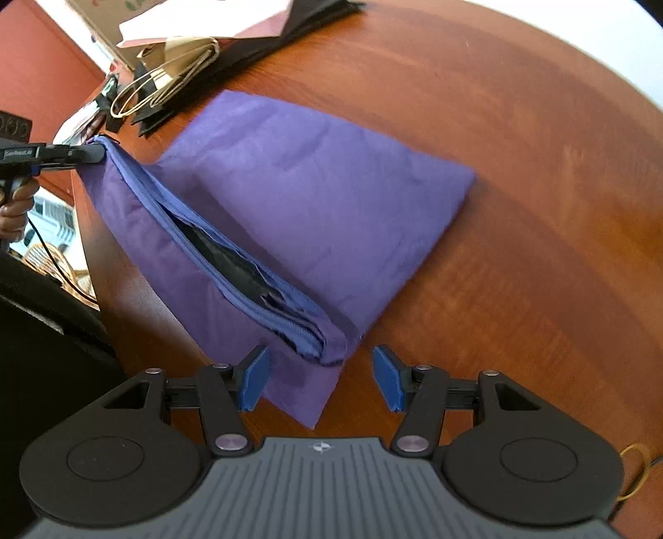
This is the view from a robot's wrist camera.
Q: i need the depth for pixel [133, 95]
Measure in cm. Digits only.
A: 45.8
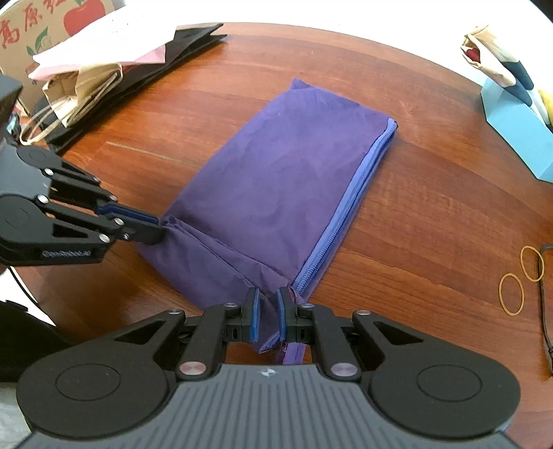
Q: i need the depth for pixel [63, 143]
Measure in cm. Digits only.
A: 27.4
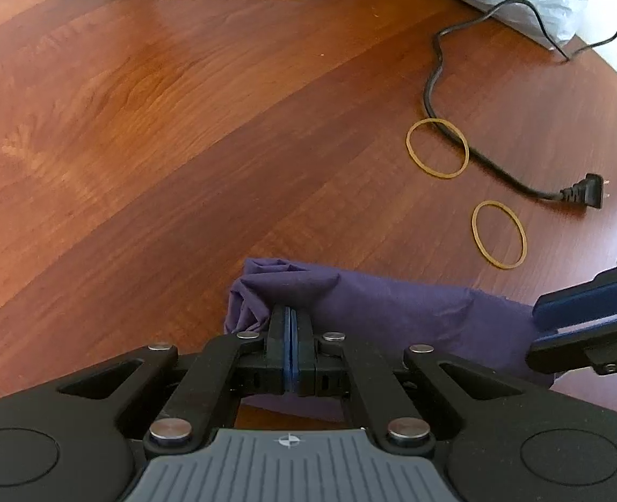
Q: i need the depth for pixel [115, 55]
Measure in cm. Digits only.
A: 23.3
